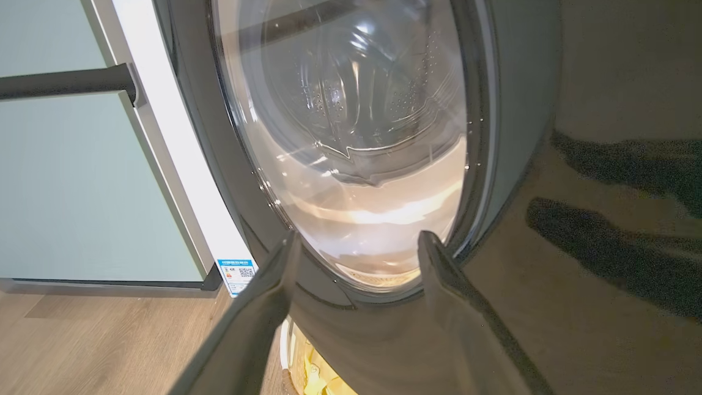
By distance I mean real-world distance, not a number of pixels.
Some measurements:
How far is the spot at pixel (47, 126) to the spot at pixel (98, 237)?
21.9 cm
How far is the spot at pixel (161, 346) to the spot at pixel (44, 392)?
21.5 cm
How far is the spot at pixel (39, 49) to the spot at pixel (82, 219)?
28.9 cm
I want to know how far the spot at pixel (44, 392) is from the camera.
53.8 cm
For this image, determine the depth of the spot at pixel (47, 126).
41.8 cm
The spot at pixel (156, 99) — depth?
39.8 cm
Which is at a greater distance from the camera, the spot at pixel (39, 49) or the spot at pixel (82, 219)?
The spot at pixel (82, 219)
Tell me the distance between the camera and the spot at pixel (161, 346).
60.7 cm
